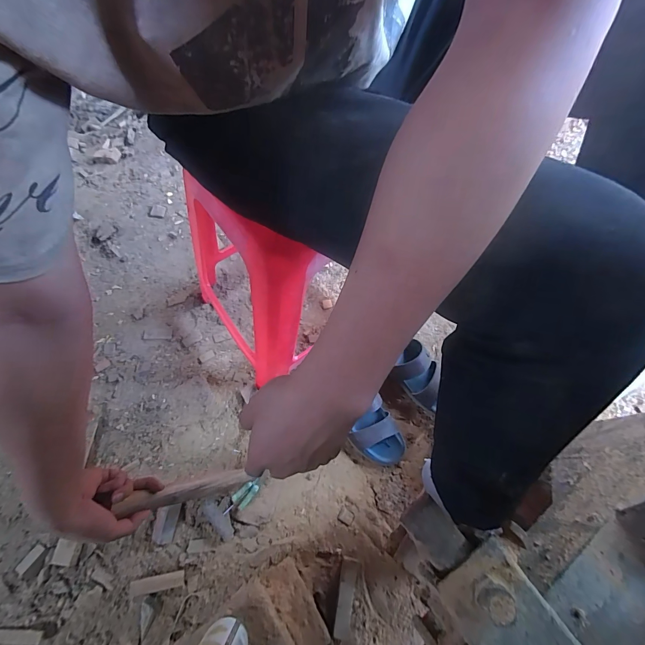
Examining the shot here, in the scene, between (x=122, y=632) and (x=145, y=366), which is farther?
(x=145, y=366)

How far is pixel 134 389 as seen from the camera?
2.571 ft

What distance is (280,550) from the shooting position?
2.195 feet

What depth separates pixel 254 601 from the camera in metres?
0.55

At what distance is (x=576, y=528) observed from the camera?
1.279 ft

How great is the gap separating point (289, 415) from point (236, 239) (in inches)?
12.41

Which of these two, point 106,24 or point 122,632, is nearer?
point 106,24

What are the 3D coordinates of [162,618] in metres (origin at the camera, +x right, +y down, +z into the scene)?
(-0.292, 0.542, 0.629)

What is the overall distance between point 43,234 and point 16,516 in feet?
2.53

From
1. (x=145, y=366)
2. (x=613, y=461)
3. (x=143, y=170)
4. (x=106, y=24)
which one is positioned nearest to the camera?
(x=106, y=24)

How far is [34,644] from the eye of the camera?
602mm

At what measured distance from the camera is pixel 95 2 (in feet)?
0.55

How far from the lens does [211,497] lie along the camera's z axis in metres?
0.69

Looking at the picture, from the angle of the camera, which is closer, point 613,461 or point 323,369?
point 323,369

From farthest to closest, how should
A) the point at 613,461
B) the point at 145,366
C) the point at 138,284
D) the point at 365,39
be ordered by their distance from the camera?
the point at 138,284, the point at 145,366, the point at 613,461, the point at 365,39

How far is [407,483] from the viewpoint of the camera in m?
0.75

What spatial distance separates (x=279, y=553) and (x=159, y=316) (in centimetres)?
60.3

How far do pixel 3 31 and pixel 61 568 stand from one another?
852mm

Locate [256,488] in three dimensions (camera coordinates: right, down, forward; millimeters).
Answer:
(-137, 343, 710)

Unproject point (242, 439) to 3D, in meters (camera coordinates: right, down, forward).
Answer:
(-0.178, 0.259, 0.761)

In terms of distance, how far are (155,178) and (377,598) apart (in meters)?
1.22

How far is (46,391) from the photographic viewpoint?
0.28 metres

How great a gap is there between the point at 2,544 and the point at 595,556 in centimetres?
96.7
